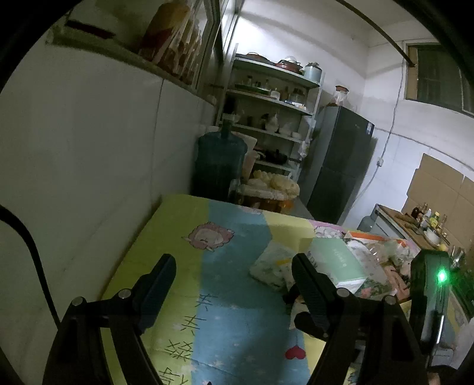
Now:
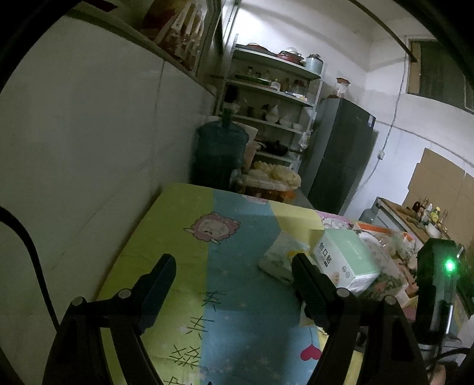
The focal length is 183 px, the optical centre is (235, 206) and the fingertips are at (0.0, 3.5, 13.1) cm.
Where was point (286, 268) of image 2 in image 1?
[275, 274]
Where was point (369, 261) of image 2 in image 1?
[355, 268]
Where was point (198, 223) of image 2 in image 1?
[194, 232]
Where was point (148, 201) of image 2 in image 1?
[149, 211]
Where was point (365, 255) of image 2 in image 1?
[351, 262]
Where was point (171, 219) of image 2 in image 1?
[169, 229]
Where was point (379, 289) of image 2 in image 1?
[365, 294]
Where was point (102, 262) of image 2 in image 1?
[105, 268]
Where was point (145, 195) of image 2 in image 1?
[145, 205]
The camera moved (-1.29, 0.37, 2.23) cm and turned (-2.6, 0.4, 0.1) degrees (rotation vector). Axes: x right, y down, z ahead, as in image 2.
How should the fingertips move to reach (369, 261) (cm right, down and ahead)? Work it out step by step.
Same point in image 1: (355, 268)
Lens distortion: too large to triangulate
Estimated depth ≈ 18.8 cm
Right of the camera ≈ 18.2 cm
Down from the camera ≈ 7.3 cm
From the fingertips = (right, down, depth) - fingertips = (18.2, 7.3, 18.8) - (0.0, 3.5, 13.1) = (18.2, 3.8, 5.7) cm
Is that point where the fingertips would close? no
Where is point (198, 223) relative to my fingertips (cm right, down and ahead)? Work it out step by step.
Same point in image 1: (194, 232)
Lens distortion: small
With the camera's turn undone = (194, 232) rotated by (2.6, -0.4, -0.1) degrees = (193, 224)
Disparity in x = 193 - 198 = -5 px, too small to triangulate
Estimated depth ≈ 29.6 cm
Right of the camera = (x - centre x) × depth / focal length = (198 - 235) × 29.6 / 183 = -6.0 cm
Down from the camera = (y - centre y) × depth / focal length = (223 - 206) × 29.6 / 183 = 2.7 cm
From the fingertips = (right, down, depth) - fingertips = (-6.0, 2.7, 29.6) - (0.0, 3.5, 13.1) = (-6.0, -0.8, 16.5) cm
Is that point where the fingertips would close? no
